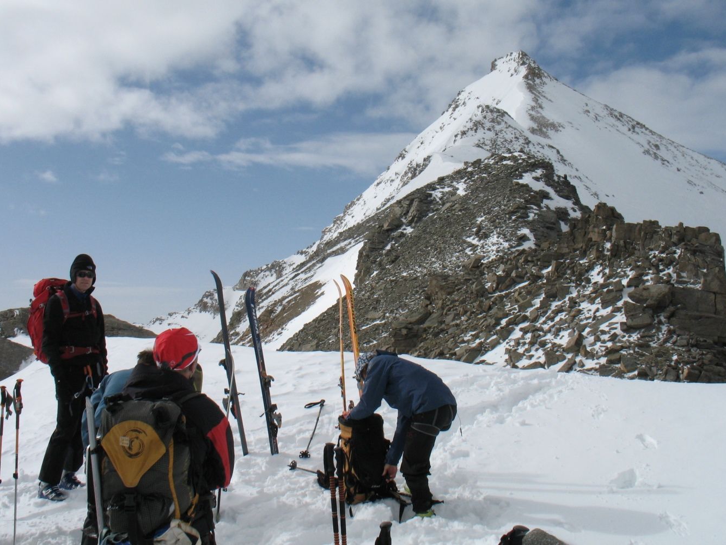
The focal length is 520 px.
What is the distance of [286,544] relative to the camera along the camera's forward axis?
421 centimetres

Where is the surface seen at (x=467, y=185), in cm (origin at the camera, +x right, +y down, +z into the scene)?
(657, -549, 3295)

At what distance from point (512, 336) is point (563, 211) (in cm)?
1355

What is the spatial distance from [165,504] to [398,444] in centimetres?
237

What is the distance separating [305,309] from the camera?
33074 mm

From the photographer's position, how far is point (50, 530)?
4.38 meters

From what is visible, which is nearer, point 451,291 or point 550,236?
point 451,291

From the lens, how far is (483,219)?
26611 mm

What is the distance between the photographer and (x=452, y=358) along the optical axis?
50.6ft

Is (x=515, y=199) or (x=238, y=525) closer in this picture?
(x=238, y=525)

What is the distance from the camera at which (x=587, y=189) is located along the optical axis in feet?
149

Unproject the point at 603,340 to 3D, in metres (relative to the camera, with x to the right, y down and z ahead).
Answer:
(6.11, 1.72, 13.36)

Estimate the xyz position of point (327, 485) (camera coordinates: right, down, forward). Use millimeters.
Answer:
(-344, 2067, 5073)

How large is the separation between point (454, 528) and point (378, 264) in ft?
81.7

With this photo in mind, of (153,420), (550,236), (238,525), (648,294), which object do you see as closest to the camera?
(153,420)

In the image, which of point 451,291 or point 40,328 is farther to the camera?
point 451,291

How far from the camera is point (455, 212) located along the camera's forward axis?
2932 cm

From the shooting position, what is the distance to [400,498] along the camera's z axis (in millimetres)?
4619

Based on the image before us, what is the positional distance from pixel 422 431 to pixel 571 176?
1991 inches

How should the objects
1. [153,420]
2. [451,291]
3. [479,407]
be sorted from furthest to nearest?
[451,291] > [479,407] > [153,420]

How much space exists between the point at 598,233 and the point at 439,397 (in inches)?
578

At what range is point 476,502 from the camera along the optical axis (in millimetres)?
4747

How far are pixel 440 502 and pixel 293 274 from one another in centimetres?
4891
